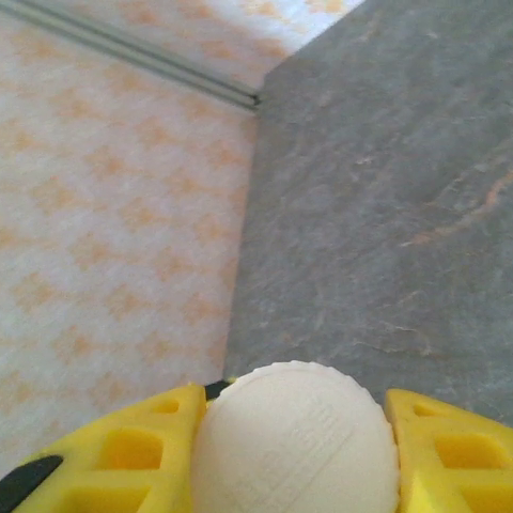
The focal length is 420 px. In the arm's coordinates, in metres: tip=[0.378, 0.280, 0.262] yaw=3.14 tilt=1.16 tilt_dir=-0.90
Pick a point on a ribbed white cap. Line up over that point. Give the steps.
Ribbed white cap: pixel (296, 438)
Going straight down, the gripper lands at: (304, 410)
Offset right in the picture ≈ 0.018 m
Offset up in the picture ≈ -0.004 m
Picture right, in the arm's axes = (cos(yaw), sin(yaw)) = (cos(3.14), sin(3.14)) = (-1.000, 0.002)
Picture up, in the arm's axes = (-sin(yaw), cos(yaw)) = (-0.002, -1.000)
Move = offset right × picture right + offset up × picture up = 0.018 × (-1.000, 0.002) + (-0.004) × (-0.002, -1.000) = (-0.018, 0.004) m
New position = tip + move = (0.378, 0.280) + (-0.018, 0.004) = (0.360, 0.284) m
Distance to move = √((-0.018)² + 0.004²) = 0.018 m
Already lined up (within 0.02 m)? 0.018 < 0.02, so yes
